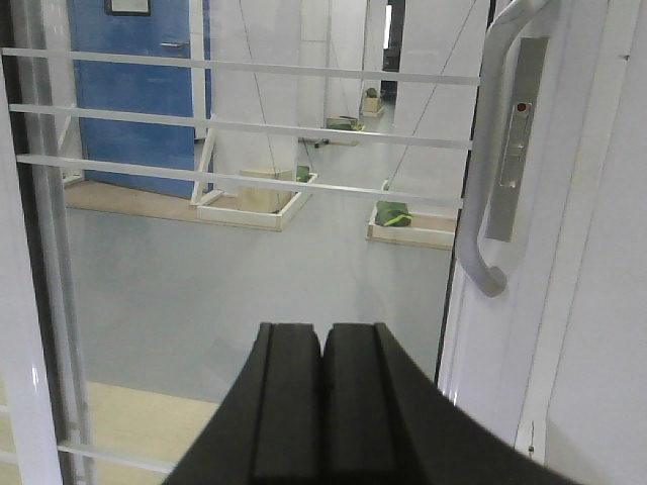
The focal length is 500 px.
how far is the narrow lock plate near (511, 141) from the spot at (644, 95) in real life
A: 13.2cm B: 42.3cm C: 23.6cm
A
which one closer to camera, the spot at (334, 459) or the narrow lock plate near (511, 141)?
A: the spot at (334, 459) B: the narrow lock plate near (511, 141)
A
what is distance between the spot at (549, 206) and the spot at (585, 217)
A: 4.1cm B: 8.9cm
A
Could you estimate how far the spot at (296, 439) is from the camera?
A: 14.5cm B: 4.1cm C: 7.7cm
C
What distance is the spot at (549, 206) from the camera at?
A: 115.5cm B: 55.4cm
B
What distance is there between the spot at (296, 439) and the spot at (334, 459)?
0.7cm
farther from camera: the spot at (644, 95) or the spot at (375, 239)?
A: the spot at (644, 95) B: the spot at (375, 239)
B
